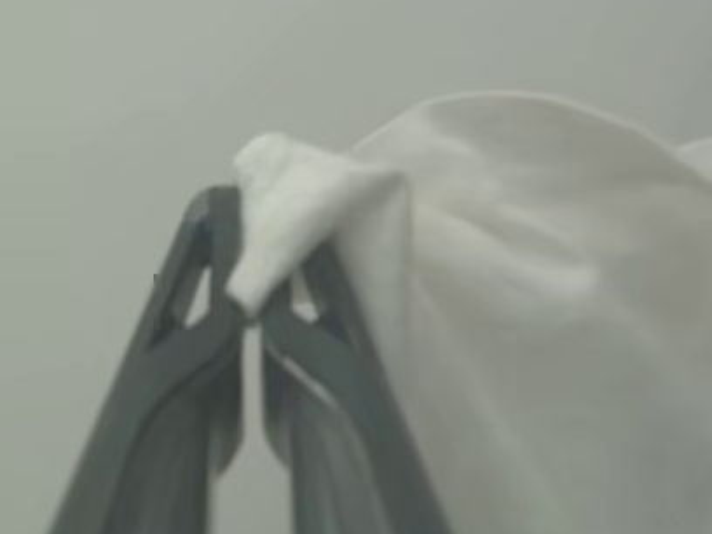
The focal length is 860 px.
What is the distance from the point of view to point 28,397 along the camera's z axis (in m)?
0.517

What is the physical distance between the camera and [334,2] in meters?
0.567

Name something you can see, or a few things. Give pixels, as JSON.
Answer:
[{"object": "white sleeve", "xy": [608, 388]}]

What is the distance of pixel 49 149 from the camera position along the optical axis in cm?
51.5

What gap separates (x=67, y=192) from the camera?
1.708 feet

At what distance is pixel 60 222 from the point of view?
1.705 ft

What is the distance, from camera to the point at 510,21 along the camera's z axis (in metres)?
0.612
